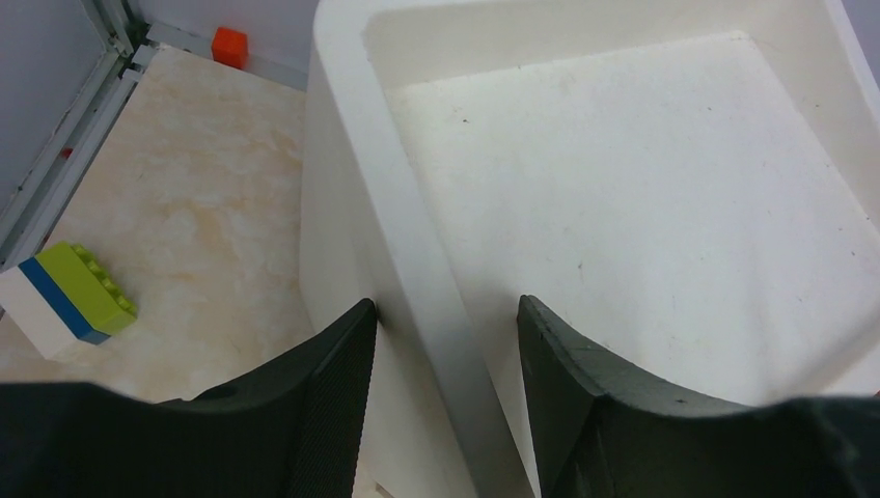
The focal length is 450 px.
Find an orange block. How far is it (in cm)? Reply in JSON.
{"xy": [230, 47], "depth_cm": 41.4}
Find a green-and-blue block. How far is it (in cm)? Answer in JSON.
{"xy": [67, 301], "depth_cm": 29.0}
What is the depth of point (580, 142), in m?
0.188
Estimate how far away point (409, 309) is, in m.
0.114
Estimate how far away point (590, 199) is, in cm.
18.2
